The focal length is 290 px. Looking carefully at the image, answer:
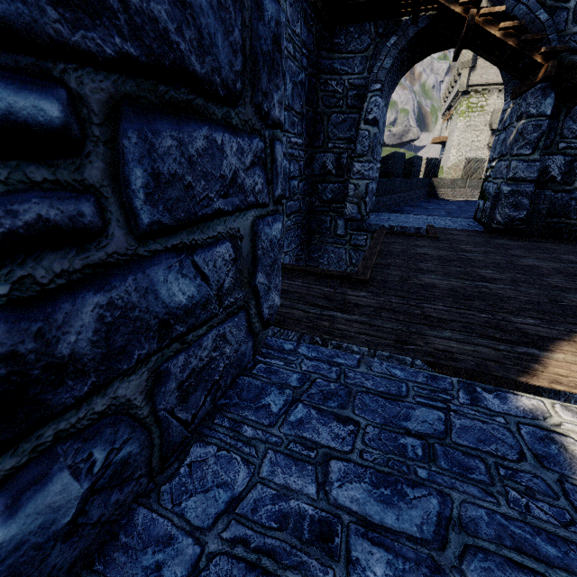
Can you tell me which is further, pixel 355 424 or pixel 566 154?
pixel 566 154

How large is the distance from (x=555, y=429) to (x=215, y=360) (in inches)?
72.5

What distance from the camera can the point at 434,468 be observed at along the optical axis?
4.29 feet

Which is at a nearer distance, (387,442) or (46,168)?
(46,168)

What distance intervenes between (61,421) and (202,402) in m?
0.73

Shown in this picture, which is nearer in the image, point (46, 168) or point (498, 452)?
point (46, 168)

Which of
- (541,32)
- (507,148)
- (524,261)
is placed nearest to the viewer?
(524,261)

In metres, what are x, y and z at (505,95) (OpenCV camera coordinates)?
(5.37, -4.79, 7.14)

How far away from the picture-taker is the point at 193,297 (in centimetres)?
126

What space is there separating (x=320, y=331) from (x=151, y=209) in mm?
1693

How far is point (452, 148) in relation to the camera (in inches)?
1380

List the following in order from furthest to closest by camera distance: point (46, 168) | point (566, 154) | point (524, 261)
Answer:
point (566, 154) > point (524, 261) > point (46, 168)

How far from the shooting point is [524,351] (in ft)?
7.15

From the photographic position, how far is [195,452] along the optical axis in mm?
1350

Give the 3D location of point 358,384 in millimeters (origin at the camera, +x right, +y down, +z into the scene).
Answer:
(439, 604, 1814)

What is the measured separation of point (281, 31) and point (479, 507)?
8.26 feet

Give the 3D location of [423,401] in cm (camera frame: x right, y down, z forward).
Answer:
(79, 66, 169)

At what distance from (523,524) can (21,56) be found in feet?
6.80

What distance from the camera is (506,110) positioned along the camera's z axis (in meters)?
6.93

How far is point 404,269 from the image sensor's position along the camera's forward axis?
394cm

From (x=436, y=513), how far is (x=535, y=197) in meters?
7.26

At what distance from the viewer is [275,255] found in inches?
81.2

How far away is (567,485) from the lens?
1253mm
